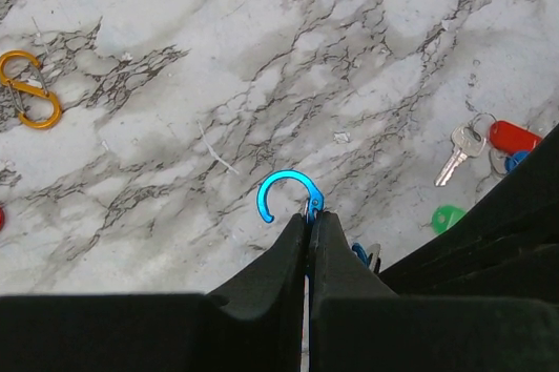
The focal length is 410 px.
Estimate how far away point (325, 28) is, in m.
0.290
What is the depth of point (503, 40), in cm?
31.6
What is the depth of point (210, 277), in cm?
24.5
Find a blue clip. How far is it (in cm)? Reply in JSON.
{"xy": [315, 203], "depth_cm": 14.6}
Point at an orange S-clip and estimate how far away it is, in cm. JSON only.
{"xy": [17, 86], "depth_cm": 24.0}
